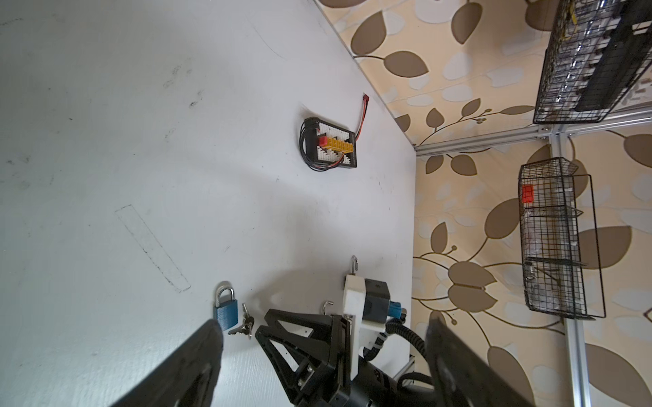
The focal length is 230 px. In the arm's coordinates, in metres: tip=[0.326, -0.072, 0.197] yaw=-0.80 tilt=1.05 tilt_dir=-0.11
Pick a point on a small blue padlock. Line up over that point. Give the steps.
Small blue padlock: pixel (227, 308)
Going straight down, the gripper lands at: (155, 281)
Offset right in the picture ≈ 0.066 m
Offset up in the picture ≈ -0.037 m
Picture right, in the arm's axes = (cos(yaw), sin(yaw)) = (cos(-0.80), sin(-0.80)) = (0.697, -0.717)
Picture up, in the arm's axes = (-sin(yaw), cos(yaw)) = (0.717, 0.697)
Move = offset right · picture right + offset up · picture up = 0.066 · (0.697, -0.717) + (-0.037) · (0.717, 0.697) = (0.019, -0.073) m
Goal = tip + move = (0.326, -0.072) + (0.019, -0.073) = (0.345, -0.145) m
Distance to move = √(0.019² + (-0.073)²) = 0.075 m
Lined up before the move (within 0.02 m)? 0.075 ≥ 0.02, so no
